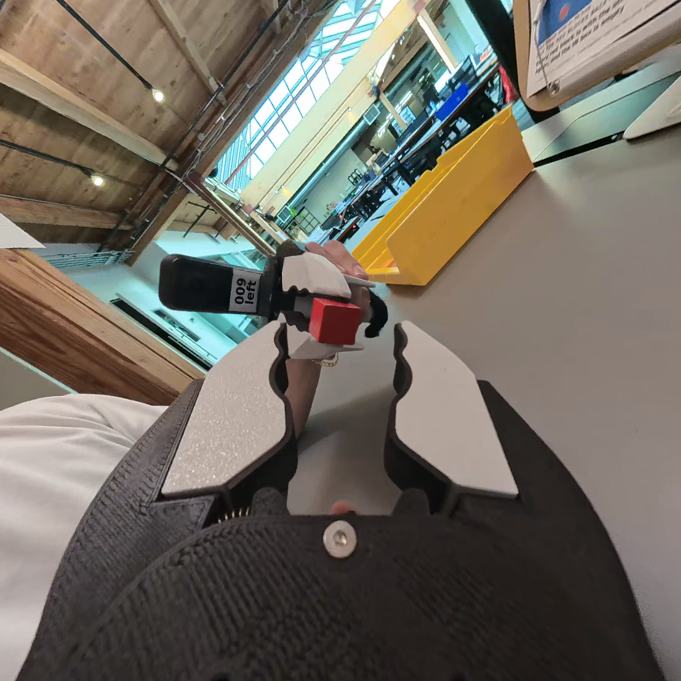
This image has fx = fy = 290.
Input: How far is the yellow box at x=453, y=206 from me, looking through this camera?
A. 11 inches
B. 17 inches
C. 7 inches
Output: B. 17 inches
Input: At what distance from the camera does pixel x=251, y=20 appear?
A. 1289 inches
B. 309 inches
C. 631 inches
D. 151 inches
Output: D. 151 inches
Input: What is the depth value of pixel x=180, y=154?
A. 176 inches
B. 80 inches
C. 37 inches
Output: A. 176 inches
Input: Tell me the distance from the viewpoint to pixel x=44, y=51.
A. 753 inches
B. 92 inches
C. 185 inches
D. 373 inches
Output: B. 92 inches
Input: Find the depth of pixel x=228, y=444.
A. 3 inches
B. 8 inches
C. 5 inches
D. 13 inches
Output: A. 3 inches
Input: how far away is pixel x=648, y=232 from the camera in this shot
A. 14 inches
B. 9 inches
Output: B. 9 inches
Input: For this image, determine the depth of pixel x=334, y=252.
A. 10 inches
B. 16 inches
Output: A. 10 inches
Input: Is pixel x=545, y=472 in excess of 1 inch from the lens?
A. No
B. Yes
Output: B. Yes
